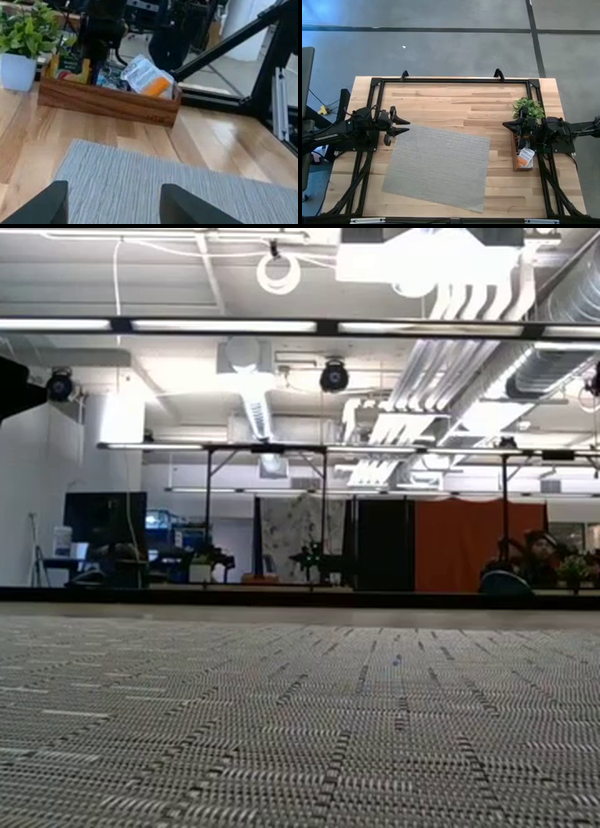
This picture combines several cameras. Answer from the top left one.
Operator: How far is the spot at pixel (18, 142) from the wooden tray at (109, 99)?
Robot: 19.5 cm.
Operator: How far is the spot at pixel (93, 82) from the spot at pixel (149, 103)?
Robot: 10.3 cm.
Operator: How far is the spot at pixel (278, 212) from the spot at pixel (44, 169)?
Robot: 29.2 cm.
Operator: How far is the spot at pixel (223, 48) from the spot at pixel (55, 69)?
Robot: 33.7 cm.
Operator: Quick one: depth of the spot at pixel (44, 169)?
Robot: 42.7 cm.
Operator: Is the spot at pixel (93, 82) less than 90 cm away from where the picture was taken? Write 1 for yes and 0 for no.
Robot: 1
